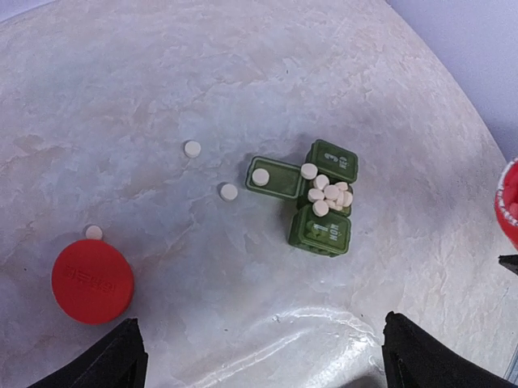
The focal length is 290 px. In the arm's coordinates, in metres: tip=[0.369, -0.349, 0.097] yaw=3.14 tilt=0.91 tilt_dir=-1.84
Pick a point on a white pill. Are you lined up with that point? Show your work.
White pill: pixel (308, 170)
Going straight down, the gripper lands at: (218, 324)
Offset right in the picture ~ 0.059 m
Offset up in the picture ~ 0.108 m
Picture right, in the arm's axes = (cos(yaw), sin(yaw)) = (cos(3.14), sin(3.14)) = (-1.000, 0.002)
Picture up, in the arm's axes = (-sin(yaw), cos(yaw)) = (-0.002, -1.000)
Move = offset right * picture right + offset up * picture up = 0.059 * (-1.000, 0.002) + 0.108 * (-0.002, -1.000) = (-0.059, -0.108) m
New position = tip + move = (0.369, -0.349) + (-0.059, -0.108) = (0.310, -0.457) m
Distance to move = sqrt((-0.059)**2 + (-0.108)**2) = 0.123 m
Lined up (within 0.02 m)? 0.123 >= 0.02, so no
